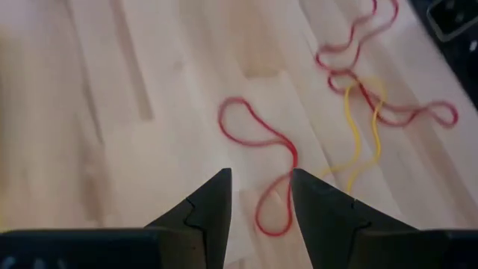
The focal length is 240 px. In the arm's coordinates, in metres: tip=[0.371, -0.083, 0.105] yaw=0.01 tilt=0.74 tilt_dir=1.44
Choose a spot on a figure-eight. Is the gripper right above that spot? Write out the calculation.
Figure-eight: at (293, 149)
Where the gripper would land: (239, 203)
Offset right in the picture ~ 0.046 m
Offset up in the picture ~ 0.047 m
Picture right, in the arm's axes = (cos(yaw), sin(yaw)) = (cos(0.01), sin(0.01)) = (1.000, 0.010)
Picture up, in the arm's axes = (-sin(yaw), cos(yaw)) = (-0.010, 1.000)
Move = offset right * picture right + offset up * picture up = 0.046 * (1.000, 0.010) + 0.047 * (-0.010, 1.000) = (0.046, 0.047) m
Target = tip + move = (0.371, -0.083) + (0.046, 0.047) = (0.417, -0.036) m
Length of the move = sqrt(0.046**2 + 0.047**2) = 0.066 m
Lined up (within 0.02 m)? 0.066 >= 0.02, so no
